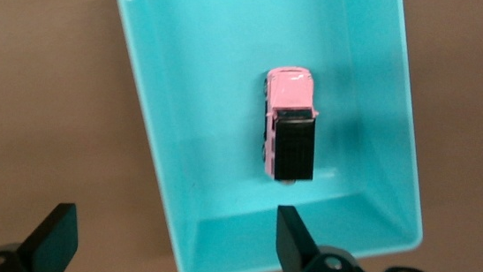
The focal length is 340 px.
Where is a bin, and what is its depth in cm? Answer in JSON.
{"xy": [147, 96], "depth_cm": 31.6}
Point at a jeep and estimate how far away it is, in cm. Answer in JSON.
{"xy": [289, 123], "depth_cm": 36.1}
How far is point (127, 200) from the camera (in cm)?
41.9
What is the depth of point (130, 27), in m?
0.302
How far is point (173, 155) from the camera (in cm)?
38.0
